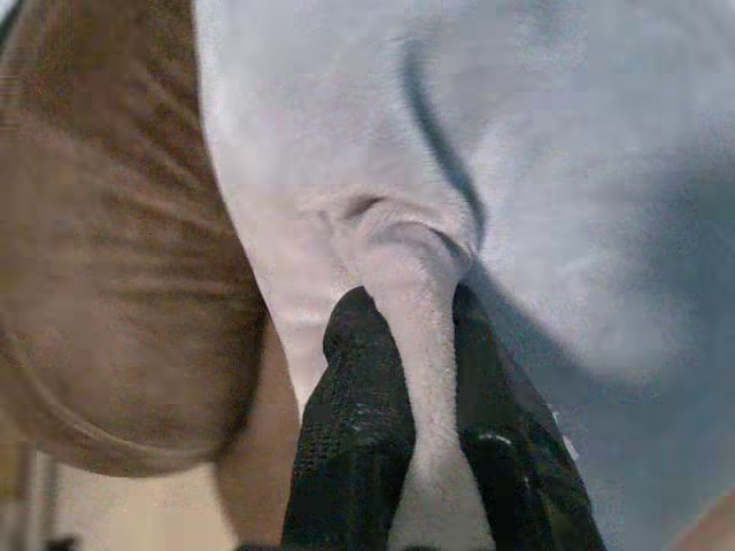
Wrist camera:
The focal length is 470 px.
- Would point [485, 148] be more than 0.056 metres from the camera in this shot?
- Yes.
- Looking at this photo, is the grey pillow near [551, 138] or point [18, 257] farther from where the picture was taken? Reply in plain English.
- Checking the grey pillow near [551, 138] against point [18, 257], the farther from the camera turns out to be point [18, 257].
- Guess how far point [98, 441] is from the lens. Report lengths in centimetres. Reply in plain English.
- The distance from the camera to point [98, 441] is 47.2 centimetres.
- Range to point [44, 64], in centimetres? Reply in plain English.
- Point [44, 64] is at a depth of 46.6 centimetres.
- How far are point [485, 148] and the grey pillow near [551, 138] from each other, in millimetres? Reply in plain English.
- From point [485, 148] to the grey pillow near [551, 138] it is 17 millimetres.
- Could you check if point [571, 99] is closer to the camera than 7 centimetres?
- No.
